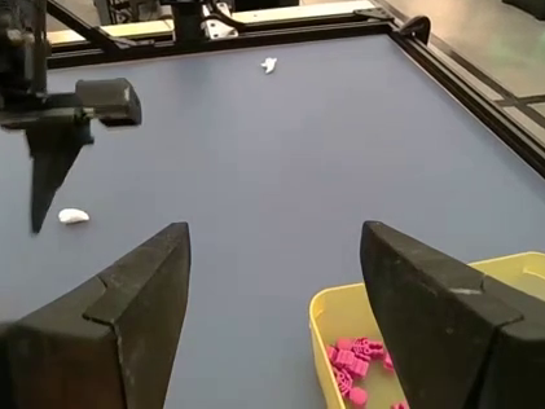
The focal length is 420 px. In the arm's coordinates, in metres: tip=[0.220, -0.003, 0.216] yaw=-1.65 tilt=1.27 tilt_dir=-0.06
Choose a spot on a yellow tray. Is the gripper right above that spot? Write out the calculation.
Yellow tray: at (532, 272)
Going straight down, the gripper lands: below the picture
Gap right in the picture: about 0.196 m
Gap up in the picture: about 0.122 m
Picture right, in the arm's axes = (cos(yaw), sin(yaw)) = (cos(-1.65), sin(-1.65)) = (-0.079, -0.997)
Picture up, in the arm's axes = (-sin(yaw), cos(yaw)) = (0.997, -0.079)
Move = gap right * picture right + gap up * picture up = 0.196 * (-0.079, -0.997) + 0.122 * (0.997, -0.079) = (0.106, -0.205) m
New position = tip + move = (0.220, -0.003) + (0.106, -0.205) = (0.326, -0.208) m
Length of the move = sqrt(0.106^2 + (-0.205)^2) = 0.231 m
Lined up (within 0.02 m)? 0.231 >= 0.02, so no
